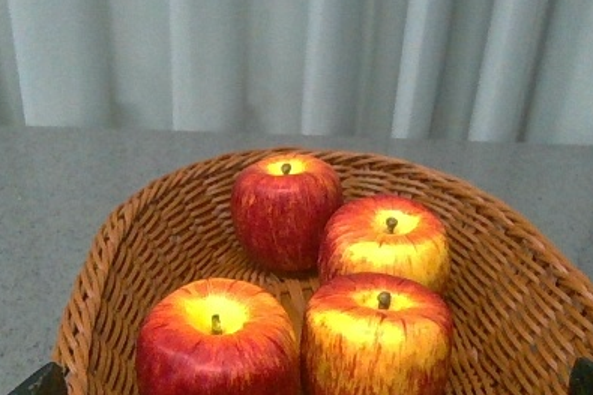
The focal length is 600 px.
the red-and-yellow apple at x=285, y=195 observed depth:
34.3 cm
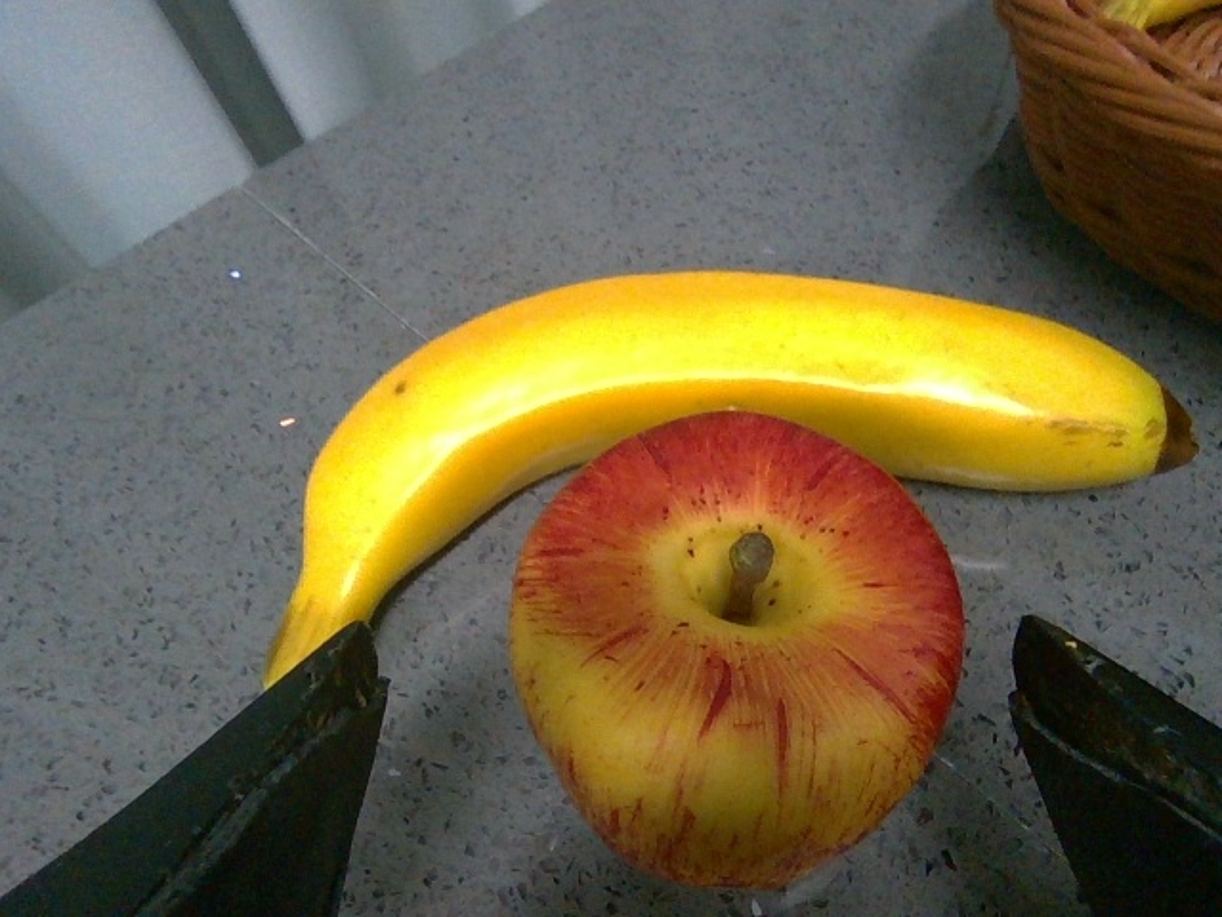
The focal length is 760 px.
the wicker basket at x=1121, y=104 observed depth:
15.0 cm
